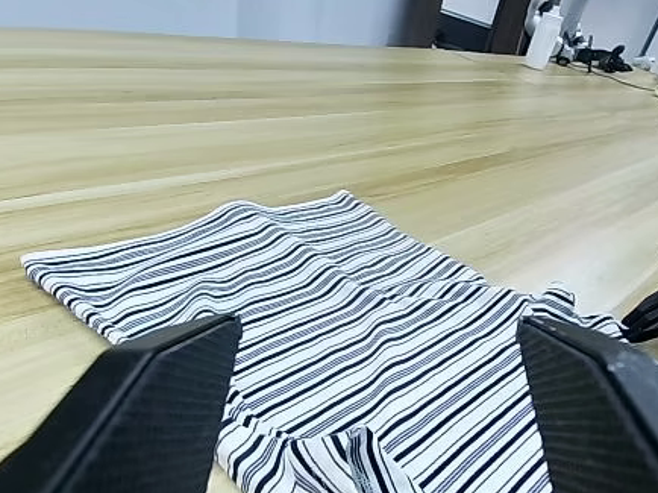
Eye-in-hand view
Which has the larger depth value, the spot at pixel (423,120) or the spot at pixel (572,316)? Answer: the spot at pixel (423,120)
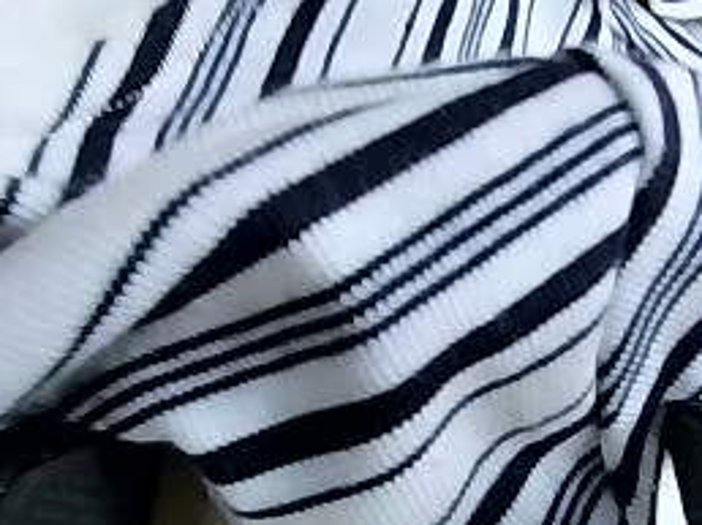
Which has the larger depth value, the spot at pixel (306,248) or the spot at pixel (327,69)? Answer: the spot at pixel (327,69)
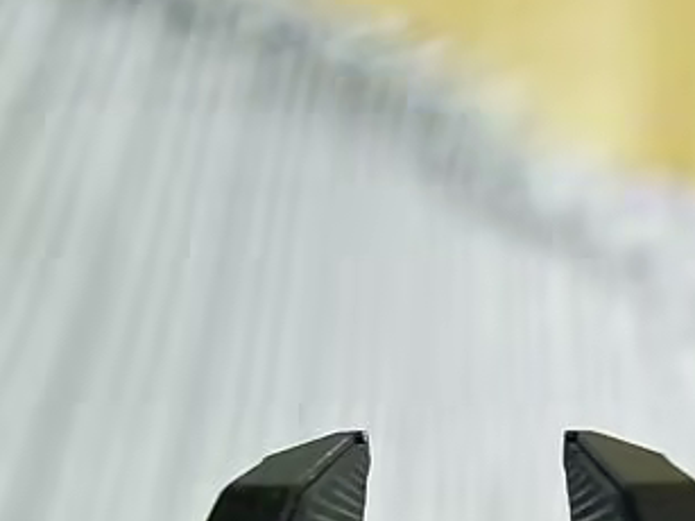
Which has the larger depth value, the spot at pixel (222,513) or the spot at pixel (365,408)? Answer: the spot at pixel (365,408)
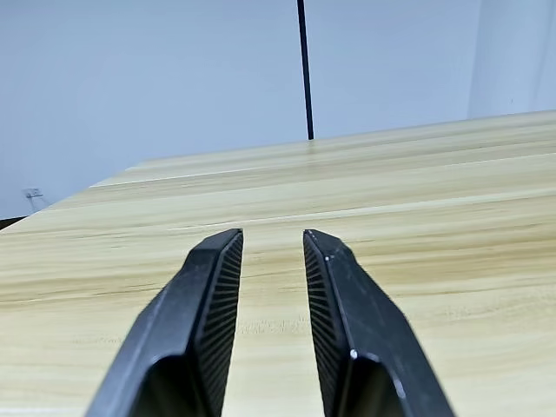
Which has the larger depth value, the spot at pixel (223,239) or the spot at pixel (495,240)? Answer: the spot at pixel (495,240)
